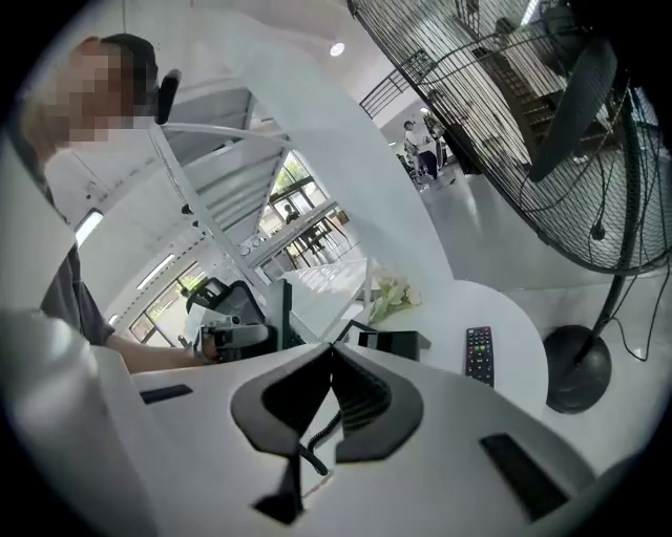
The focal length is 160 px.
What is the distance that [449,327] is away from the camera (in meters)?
0.272

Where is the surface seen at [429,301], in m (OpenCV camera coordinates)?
(0.235, 0.089, 0.362)

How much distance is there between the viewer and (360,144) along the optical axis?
48.1 cm

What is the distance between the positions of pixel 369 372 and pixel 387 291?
1.253 feet

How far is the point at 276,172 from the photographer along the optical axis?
3.244ft

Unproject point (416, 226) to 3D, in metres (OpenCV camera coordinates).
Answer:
(0.331, -0.169, 0.609)

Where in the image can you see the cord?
[318, 434]

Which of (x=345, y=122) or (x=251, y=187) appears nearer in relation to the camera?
(x=345, y=122)

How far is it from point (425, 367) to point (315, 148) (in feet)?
2.275

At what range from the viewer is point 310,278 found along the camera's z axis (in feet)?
4.611

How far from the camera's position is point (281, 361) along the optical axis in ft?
0.241

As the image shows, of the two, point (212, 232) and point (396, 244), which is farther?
point (396, 244)

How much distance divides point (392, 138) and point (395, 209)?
18.533 feet

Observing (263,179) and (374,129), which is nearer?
(374,129)

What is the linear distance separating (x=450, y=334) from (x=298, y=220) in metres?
0.621

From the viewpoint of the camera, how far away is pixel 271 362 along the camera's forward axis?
71 millimetres

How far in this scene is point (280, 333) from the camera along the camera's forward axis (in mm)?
213

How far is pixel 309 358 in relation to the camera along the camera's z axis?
0.080m
